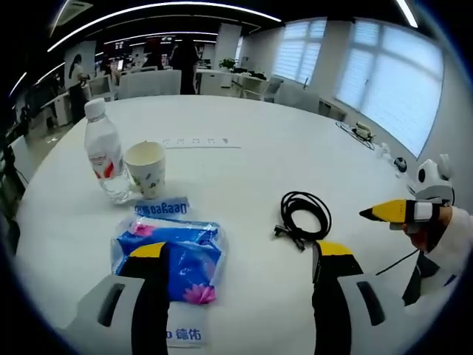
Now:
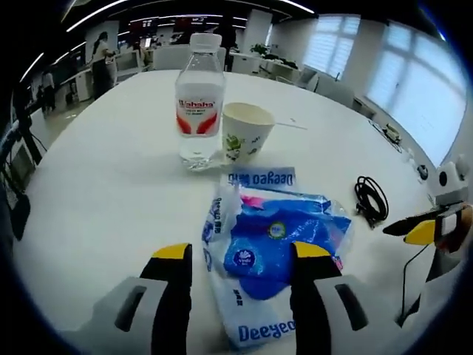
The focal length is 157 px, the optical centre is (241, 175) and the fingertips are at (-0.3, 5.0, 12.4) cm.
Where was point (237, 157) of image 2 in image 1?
[143, 190]
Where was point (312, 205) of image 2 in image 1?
[197, 233]
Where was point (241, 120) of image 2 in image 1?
[131, 164]
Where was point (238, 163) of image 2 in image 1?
[146, 195]
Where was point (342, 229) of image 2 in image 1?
[214, 260]
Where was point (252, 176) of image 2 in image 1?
[150, 207]
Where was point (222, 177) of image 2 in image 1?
[130, 209]
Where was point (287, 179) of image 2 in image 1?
[180, 208]
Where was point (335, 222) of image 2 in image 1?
[206, 253]
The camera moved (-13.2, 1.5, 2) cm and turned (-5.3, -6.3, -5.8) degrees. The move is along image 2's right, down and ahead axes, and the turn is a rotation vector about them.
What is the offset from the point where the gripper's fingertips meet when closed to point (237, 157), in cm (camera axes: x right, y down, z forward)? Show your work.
Match in image 1: (143, 190)
Lens distortion: too large to triangulate
Depth by eye ≈ 22.0 cm
Right of the camera = (x − centre x) × depth / focal length = (237 − 241) × 22.0 / 157 = -0.6 cm
Down from the camera = (y − centre y) × depth / focal length = (157 − 175) × 22.0 / 157 = -2.5 cm
Offset = (right, down, depth) − fingertips = (-0.6, -2.5, 22.0) − (-0.3, 5.0, 12.4) = (-0.3, -7.5, 9.6) cm
Between the fingers? no
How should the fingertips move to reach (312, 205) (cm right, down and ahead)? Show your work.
Match in image 1: (197, 233)
Lens distortion: too large to triangulate
Depth by eye ≈ 16.6 cm
Right of the camera ≈ 8.3 cm
Down from the camera ≈ 3.4 cm
Offset = (right, down, depth) − fingertips = (8.3, 3.4, 16.6) − (-0.3, 5.0, 12.4) = (8.6, -1.6, 4.2) cm
Between the fingers? no
